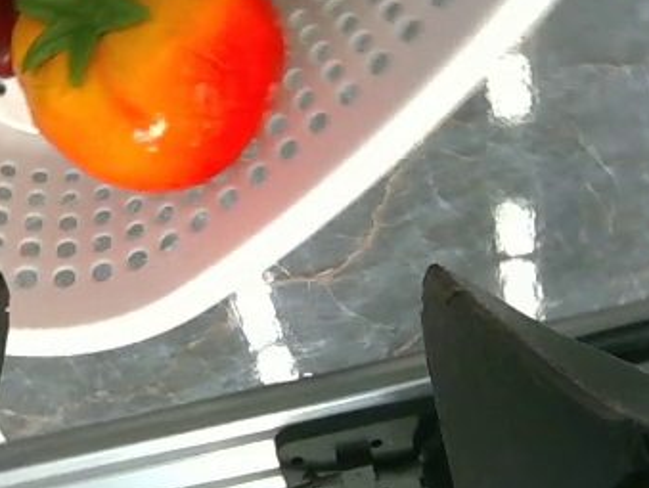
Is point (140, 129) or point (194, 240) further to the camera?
point (194, 240)

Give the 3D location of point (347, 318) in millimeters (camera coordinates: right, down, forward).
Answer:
(9, 33, 348)

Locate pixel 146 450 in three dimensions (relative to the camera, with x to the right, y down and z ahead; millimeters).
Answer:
(-90, 104, 376)

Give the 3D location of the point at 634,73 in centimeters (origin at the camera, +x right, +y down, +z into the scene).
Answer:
(11.7, -6.6, 30.0)

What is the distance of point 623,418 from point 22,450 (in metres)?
0.348

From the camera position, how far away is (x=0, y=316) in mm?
136

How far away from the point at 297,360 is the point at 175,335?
0.060m

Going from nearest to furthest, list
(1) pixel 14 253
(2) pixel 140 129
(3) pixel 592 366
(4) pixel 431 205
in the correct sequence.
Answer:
1. (3) pixel 592 366
2. (2) pixel 140 129
3. (1) pixel 14 253
4. (4) pixel 431 205

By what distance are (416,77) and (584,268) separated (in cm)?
19.7

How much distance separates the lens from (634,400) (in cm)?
8.9

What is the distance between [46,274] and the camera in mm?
223

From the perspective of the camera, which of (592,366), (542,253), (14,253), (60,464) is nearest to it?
(592,366)

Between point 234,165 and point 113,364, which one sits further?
point 113,364

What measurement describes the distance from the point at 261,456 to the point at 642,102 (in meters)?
0.242

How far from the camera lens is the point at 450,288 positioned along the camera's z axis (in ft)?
0.442

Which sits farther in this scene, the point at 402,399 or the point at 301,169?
the point at 402,399

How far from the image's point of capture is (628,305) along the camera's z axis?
0.374 metres

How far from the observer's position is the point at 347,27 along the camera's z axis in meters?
0.223

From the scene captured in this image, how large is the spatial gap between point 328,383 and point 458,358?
24.6cm

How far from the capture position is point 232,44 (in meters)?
0.186

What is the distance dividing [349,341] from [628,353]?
0.451ft

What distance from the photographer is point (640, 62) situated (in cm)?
29.7

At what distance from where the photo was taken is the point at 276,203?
0.673ft
